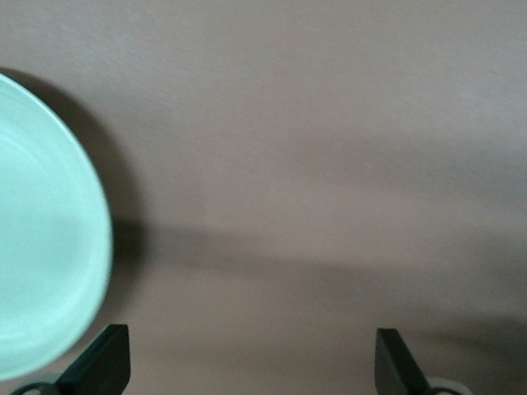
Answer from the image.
**How far across, left or right, is the mint-green plate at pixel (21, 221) from the jaws in mm? Roughly is fine.**
In the left-right direction, the mint-green plate is displaced from the claw by 153 mm left.

**How far forward of the tool tip is the mint-green plate, along the tool axis in mm? Roughly is fine.**
Measured along the approach axis, the fingertips are short of the mint-green plate by 100 mm.

